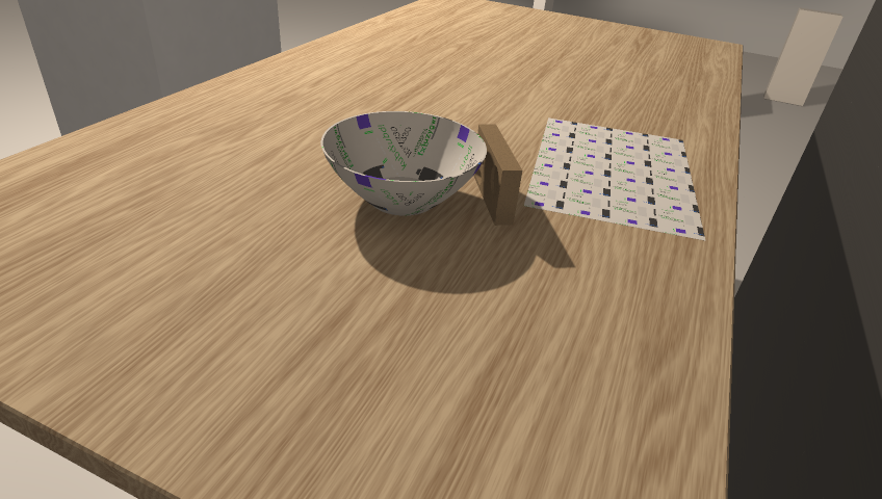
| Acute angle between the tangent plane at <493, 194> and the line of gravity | 6 degrees |
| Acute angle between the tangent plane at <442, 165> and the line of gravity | 41 degrees |
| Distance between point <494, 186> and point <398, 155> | 13.7 cm |
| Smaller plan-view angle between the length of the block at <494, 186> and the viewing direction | 12 degrees |
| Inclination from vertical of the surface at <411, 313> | 90 degrees |
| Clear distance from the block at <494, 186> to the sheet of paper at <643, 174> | 2.4 cm |
